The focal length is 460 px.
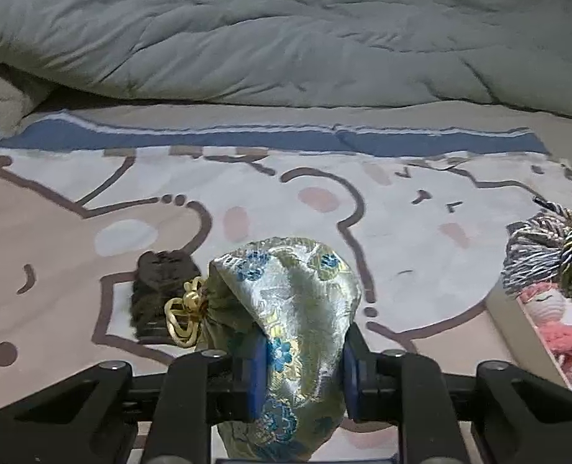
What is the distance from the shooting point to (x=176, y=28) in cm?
66.1

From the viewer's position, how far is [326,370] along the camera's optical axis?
4.87 inches

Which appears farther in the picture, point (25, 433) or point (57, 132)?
point (57, 132)

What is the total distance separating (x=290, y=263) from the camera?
13.4cm

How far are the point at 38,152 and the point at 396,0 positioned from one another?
0.770 m

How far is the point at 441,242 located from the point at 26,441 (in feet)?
1.662

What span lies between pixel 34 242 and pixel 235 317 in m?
0.375

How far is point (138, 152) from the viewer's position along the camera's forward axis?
527mm

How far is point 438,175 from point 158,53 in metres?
0.448

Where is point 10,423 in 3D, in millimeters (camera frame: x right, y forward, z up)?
(-50, 67, -34)

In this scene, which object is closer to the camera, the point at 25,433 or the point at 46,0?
the point at 25,433

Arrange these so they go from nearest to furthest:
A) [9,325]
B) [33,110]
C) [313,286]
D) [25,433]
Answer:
[25,433] → [313,286] → [9,325] → [33,110]

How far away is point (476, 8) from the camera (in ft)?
3.203

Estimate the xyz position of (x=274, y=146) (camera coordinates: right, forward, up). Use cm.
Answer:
(-1.6, 59.9, 11.1)

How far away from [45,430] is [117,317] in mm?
334

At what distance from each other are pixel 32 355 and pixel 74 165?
0.241 meters

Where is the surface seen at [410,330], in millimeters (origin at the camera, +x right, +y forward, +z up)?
(116, 415, -92)

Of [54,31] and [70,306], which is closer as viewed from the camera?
[70,306]

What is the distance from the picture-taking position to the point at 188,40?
66.5 centimetres

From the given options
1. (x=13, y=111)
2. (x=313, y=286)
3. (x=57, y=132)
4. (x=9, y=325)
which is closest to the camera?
(x=313, y=286)

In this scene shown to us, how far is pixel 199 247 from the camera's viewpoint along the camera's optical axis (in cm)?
45.7

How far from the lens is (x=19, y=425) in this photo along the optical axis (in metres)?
0.067

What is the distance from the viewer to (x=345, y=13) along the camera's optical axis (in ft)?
2.781
